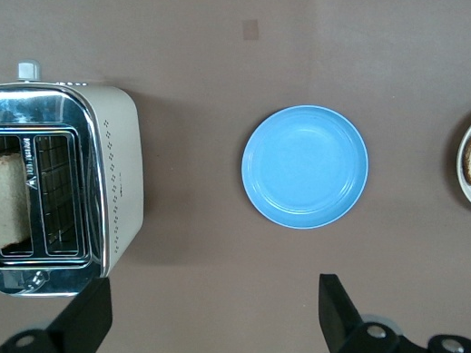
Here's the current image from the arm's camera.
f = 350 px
how far away is the toaster near 114,174 from the camera in this shot
Answer in centimetres. Roughly is fine.

43 centimeters

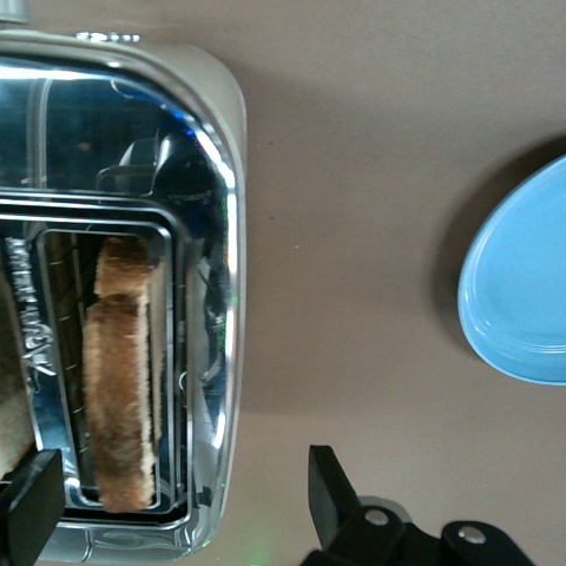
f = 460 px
how far away is the toaster near 214,142 from the camera in this shot
Answer in centimetres. Roughly is fine.

13 centimeters

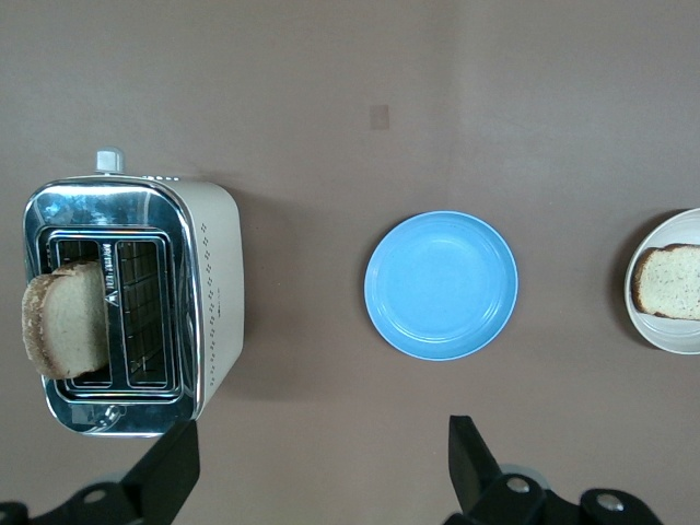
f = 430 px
how far away is the chrome-topped toaster near 137,301 from the camera in this shot
Answer in centimetres. Roughly is fine.

41 centimeters

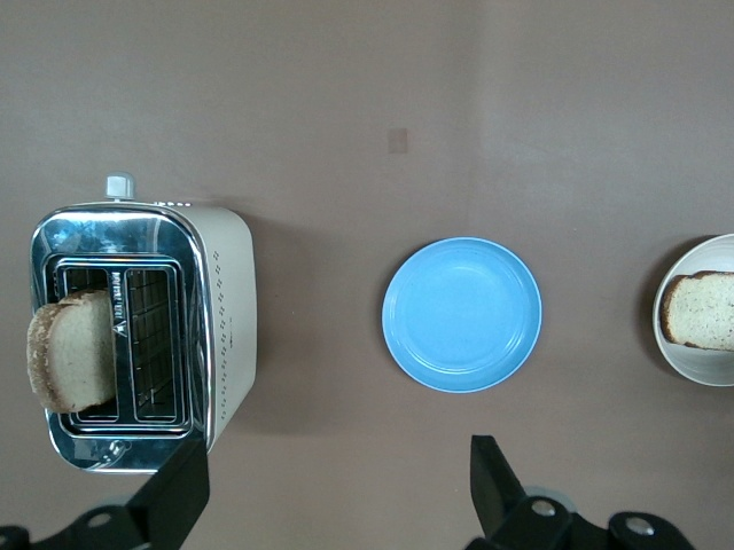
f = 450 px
how far away is the cream toaster near 218,322 from the camera in this shot
Answer in centimetres. Roughly is fine.

41 centimeters

